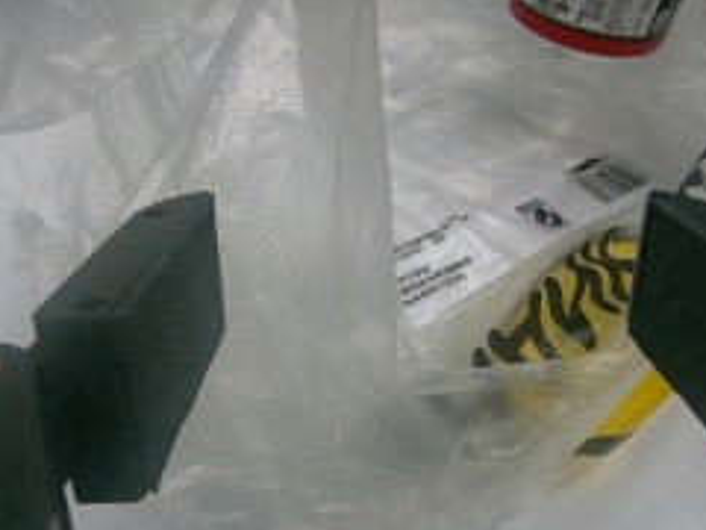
Input: i need the depth for point <486, 184>
Answer in mm. Digits only.
Output: 292
Input: Which one is farther, camera-wise: point <119, 363> or point <513, 128>?
Output: point <513, 128>
Input: How much distance separates the camera from point <395, 213>? Answer in mm. Digits only.
Output: 274
Input: Looking at this photo, what's the depth of point <507, 151>? Answer in mm. Digits only.
Output: 309
Input: What distance is point <10, 378> from the camera at? Answer in mm. Digits only.
Output: 69
